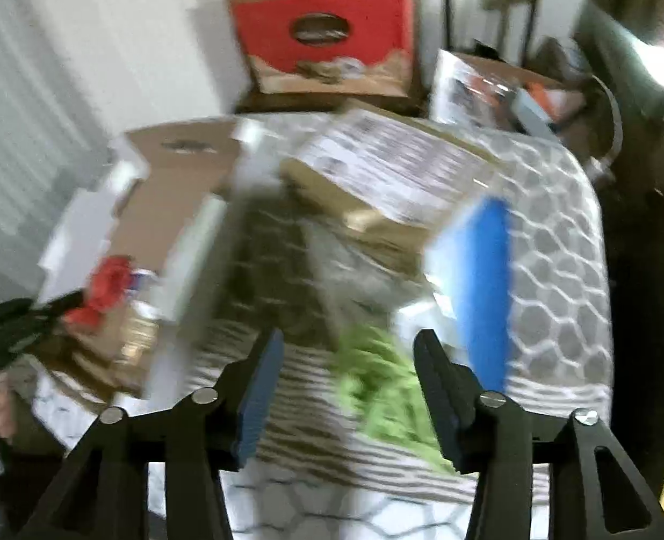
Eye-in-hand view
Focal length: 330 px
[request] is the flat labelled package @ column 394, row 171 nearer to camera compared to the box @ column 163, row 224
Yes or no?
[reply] Yes
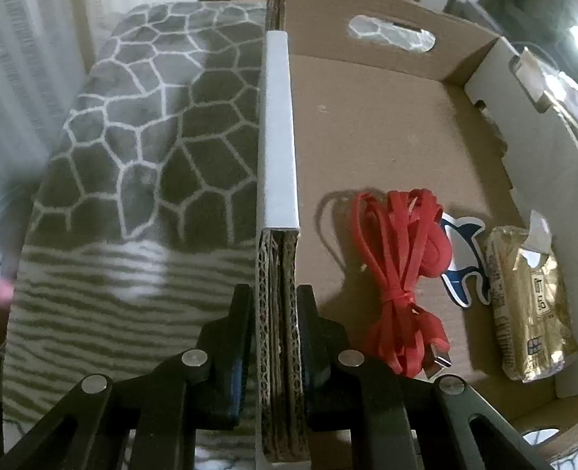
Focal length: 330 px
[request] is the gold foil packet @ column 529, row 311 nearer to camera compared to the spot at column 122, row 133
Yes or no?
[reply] Yes
